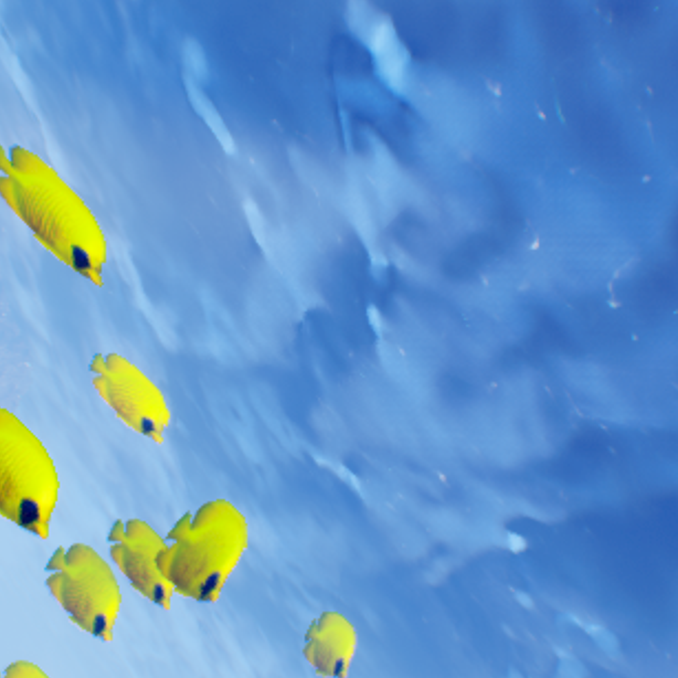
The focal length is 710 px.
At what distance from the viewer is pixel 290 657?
21354mm

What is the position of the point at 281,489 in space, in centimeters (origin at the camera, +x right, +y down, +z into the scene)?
(-145, 370, 1711)

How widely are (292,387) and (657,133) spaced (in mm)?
8897

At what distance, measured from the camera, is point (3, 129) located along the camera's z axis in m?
19.9

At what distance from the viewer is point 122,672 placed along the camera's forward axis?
42.4m

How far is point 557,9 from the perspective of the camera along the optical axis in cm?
791

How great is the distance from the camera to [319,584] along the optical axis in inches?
702

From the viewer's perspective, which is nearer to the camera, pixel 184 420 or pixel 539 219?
pixel 539 219

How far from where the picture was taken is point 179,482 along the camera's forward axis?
21781 mm

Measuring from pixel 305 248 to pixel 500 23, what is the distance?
5.26 metres

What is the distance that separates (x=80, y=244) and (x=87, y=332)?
19771 millimetres

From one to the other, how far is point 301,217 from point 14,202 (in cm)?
914

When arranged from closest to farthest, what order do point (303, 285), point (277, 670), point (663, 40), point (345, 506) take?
point (663, 40) → point (303, 285) → point (345, 506) → point (277, 670)

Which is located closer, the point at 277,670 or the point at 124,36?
the point at 124,36

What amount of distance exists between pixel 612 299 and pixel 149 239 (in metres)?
11.1

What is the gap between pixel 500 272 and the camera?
9.88 meters

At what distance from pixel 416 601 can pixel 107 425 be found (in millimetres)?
13967

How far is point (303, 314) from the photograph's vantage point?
13466 mm

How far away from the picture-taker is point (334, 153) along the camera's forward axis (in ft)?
36.5

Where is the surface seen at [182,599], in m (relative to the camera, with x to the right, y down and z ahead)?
(-6.19, 10.20, 26.90)

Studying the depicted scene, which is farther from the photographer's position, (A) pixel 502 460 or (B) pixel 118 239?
(B) pixel 118 239

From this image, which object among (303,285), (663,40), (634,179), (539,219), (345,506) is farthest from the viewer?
(345,506)

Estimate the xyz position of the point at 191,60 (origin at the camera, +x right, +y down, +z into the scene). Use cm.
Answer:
(-268, -495, 1266)
